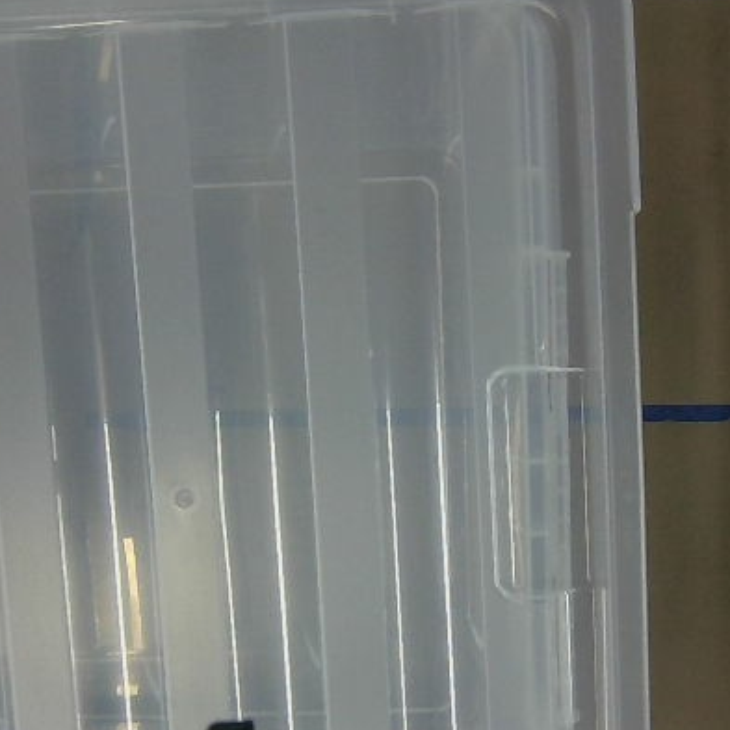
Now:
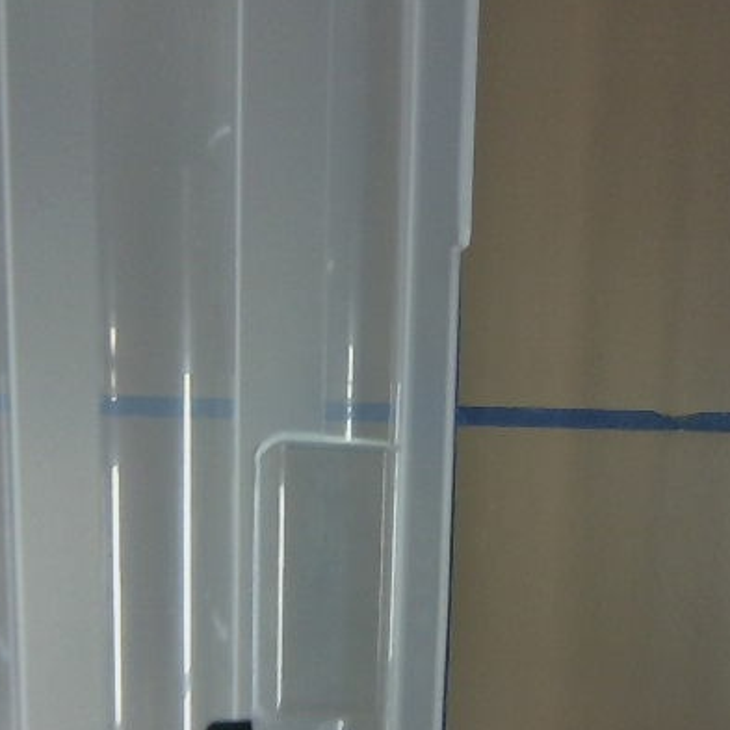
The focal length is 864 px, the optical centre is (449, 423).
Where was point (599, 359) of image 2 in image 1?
out of view
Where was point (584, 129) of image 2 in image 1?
out of view
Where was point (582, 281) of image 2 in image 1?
out of view
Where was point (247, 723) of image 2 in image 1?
on the gripper
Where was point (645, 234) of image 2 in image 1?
out of view
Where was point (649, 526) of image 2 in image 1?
out of view
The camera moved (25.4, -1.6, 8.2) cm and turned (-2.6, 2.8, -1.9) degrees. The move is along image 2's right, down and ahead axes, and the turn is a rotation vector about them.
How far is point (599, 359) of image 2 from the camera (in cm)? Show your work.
Same point in image 1: out of view, so can't triangulate
Depth ≈ 42.4 cm
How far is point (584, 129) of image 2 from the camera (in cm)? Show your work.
Same point in image 1: out of view, so can't triangulate
Depth ≈ 40.8 cm
